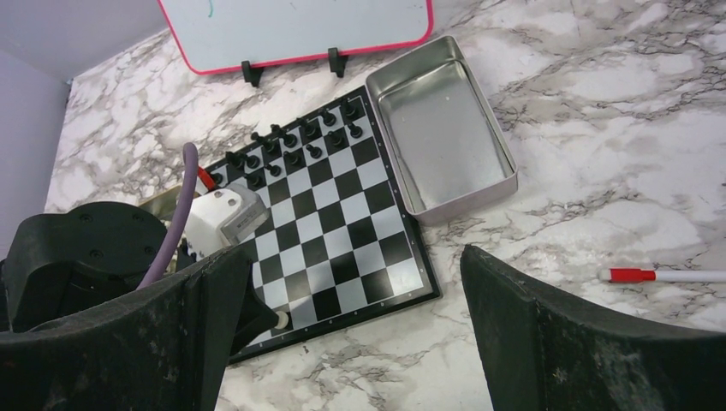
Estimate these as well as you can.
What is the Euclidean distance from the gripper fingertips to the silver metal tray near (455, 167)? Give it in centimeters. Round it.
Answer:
29
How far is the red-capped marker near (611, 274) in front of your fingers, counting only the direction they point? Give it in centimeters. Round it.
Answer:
8
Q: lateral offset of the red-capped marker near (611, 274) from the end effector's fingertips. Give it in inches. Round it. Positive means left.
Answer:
-9
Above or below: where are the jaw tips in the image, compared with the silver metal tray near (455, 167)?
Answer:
below
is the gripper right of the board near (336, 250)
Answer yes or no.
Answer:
yes
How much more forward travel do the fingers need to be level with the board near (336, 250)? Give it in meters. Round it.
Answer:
0.16
